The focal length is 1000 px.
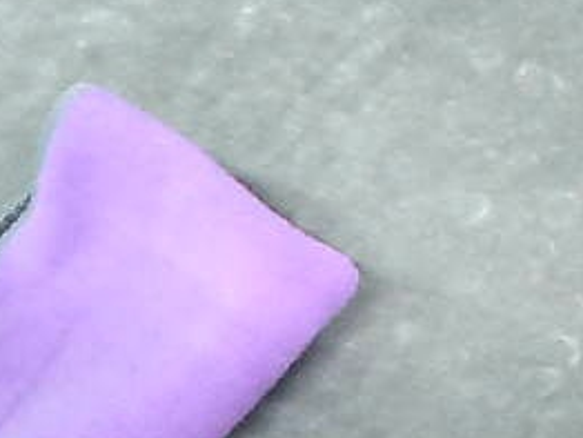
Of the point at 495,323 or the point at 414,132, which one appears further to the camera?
the point at 414,132

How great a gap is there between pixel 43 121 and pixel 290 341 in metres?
0.17

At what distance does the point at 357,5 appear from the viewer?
1.359ft

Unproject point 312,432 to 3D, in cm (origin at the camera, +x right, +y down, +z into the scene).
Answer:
(0.6, 6.2, 29.2)

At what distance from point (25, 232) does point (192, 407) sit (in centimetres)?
9.4

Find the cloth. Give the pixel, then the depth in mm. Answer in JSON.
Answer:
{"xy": [92, 367], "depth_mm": 319}

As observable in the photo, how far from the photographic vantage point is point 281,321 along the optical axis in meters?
0.30

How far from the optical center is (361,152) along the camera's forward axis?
36.1cm

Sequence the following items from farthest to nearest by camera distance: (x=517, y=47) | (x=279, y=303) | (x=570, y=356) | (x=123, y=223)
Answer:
(x=517, y=47)
(x=123, y=223)
(x=279, y=303)
(x=570, y=356)

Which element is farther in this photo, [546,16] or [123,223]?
[546,16]

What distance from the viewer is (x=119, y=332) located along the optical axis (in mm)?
322

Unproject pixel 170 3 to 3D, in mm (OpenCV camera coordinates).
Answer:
(-49, -89, 445)

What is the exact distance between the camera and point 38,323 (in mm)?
333

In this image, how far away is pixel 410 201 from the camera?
1.117ft

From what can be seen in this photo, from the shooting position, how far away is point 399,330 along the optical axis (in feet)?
1.01

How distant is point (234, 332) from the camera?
30.7 cm

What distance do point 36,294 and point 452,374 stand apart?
139 mm

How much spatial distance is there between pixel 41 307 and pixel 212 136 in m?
0.09
